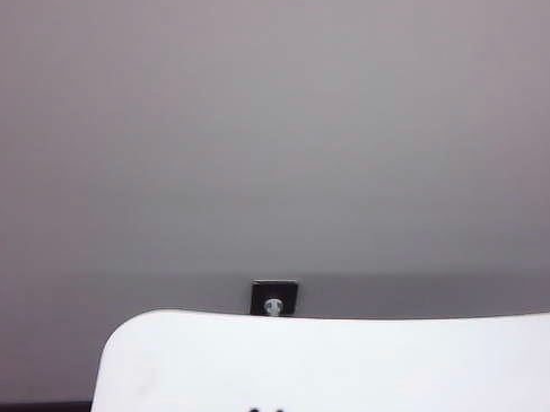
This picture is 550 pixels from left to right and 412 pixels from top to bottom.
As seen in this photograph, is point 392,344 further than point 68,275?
No

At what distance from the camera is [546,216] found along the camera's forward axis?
0.88m

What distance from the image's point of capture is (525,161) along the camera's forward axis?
31.77 inches

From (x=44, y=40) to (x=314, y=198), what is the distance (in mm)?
421

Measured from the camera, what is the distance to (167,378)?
0.44 m

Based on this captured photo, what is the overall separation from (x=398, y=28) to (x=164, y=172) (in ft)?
1.26

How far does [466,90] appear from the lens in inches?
28.60

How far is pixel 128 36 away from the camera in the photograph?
2.156ft

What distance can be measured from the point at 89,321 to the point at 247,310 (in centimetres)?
27.9

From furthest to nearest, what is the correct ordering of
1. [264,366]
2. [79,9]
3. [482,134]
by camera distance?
[482,134] > [79,9] > [264,366]

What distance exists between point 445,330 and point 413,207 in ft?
1.19

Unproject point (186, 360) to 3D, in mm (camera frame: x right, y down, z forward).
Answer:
(-78, 137, 457)

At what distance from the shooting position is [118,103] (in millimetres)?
706

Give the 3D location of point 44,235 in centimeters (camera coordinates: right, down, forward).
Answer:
(-35.3, 4.6, 82.2)

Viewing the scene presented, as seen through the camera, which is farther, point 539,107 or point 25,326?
point 25,326

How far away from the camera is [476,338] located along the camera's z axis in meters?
0.50

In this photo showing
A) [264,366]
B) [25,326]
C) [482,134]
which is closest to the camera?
[264,366]

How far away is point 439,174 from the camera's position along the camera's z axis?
2.650ft

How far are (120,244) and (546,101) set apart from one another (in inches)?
27.31

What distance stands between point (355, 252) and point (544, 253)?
0.37 metres

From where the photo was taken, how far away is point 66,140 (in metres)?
0.73

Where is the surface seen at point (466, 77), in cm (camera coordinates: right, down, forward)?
(27.1, -18.2, 71.5)
